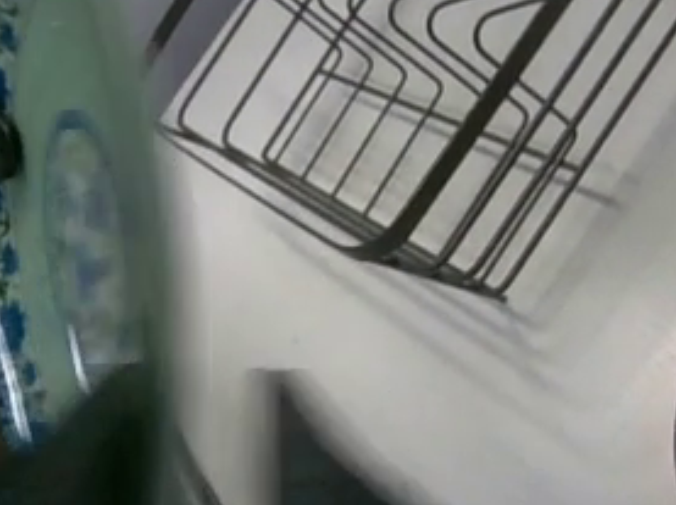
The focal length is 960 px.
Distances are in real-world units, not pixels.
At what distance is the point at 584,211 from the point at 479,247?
0.053 m

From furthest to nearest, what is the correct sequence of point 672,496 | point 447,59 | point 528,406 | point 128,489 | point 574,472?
point 447,59 → point 528,406 → point 574,472 → point 672,496 → point 128,489

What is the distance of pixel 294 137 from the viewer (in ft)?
1.965

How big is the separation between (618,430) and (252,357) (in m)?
0.223

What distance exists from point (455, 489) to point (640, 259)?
0.401 feet

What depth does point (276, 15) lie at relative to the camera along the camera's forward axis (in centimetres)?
67.7

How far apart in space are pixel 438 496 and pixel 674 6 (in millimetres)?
243

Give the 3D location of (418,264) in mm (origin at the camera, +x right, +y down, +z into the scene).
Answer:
(37, 6, 468)

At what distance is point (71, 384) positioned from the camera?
201 millimetres

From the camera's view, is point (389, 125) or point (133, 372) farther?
point (389, 125)

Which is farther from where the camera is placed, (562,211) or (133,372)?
(562,211)

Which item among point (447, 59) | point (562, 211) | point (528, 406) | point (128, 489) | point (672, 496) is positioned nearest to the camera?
point (128, 489)

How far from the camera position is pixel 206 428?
538 millimetres

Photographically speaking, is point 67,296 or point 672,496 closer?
point 67,296

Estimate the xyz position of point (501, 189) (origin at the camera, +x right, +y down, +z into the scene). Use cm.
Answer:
(7.7, -3.0, 46.9)

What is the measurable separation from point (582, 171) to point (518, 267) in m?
0.051

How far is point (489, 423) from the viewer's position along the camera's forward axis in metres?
0.417

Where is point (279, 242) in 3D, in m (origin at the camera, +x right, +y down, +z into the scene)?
(-0.036, -0.006, 0.565)

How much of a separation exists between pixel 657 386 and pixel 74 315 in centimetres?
25.4

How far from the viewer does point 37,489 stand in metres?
0.091

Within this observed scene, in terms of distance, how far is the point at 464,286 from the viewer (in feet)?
1.449

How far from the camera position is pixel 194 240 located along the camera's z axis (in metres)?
0.625

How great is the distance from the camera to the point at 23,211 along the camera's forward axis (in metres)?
0.222
